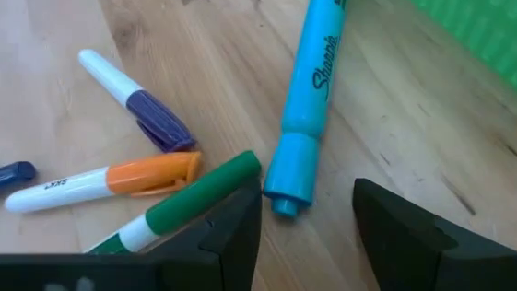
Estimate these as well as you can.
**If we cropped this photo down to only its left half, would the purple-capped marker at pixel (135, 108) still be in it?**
yes

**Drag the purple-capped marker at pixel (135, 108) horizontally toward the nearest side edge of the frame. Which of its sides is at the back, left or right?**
right

